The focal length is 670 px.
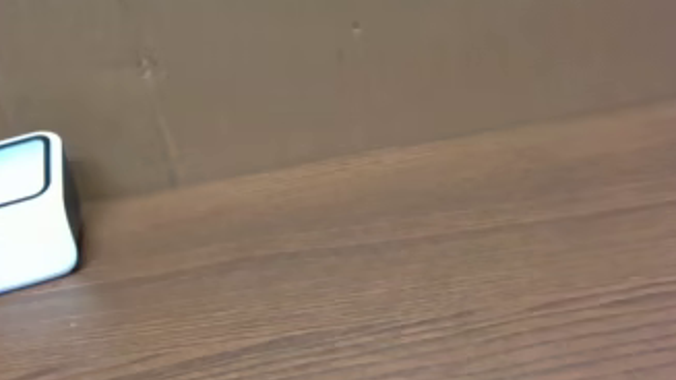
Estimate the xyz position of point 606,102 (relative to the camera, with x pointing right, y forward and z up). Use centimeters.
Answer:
(23.4, 61.8, 7.7)

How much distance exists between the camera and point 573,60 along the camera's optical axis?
1.966 feet

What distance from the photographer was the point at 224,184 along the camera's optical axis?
625 millimetres

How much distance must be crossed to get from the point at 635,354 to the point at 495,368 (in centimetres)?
6.9

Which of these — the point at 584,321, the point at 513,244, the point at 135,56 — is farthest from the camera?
the point at 135,56

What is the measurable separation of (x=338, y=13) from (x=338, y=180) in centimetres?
14.4

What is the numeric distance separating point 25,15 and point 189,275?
28.6cm

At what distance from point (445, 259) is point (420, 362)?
0.100 meters

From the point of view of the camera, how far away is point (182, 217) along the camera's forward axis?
57.7 cm

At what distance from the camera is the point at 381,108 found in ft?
2.016

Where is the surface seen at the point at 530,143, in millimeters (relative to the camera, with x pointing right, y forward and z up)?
(161, 591, 40)

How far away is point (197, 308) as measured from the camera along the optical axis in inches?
17.73

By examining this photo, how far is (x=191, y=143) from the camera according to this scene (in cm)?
62.6

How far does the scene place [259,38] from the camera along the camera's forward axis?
583 mm

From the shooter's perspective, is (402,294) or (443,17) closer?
(402,294)

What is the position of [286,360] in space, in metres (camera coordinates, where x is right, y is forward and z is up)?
(-0.031, 0.391, -0.099)

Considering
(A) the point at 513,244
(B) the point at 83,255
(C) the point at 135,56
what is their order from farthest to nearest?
1. (C) the point at 135,56
2. (B) the point at 83,255
3. (A) the point at 513,244

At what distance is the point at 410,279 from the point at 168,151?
11.64 inches

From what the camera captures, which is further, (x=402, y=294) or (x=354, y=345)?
(x=402, y=294)

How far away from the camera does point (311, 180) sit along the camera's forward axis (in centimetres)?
60.2

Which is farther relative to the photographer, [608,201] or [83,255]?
[83,255]

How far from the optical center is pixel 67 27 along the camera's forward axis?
574 millimetres

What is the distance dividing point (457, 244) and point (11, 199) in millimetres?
344
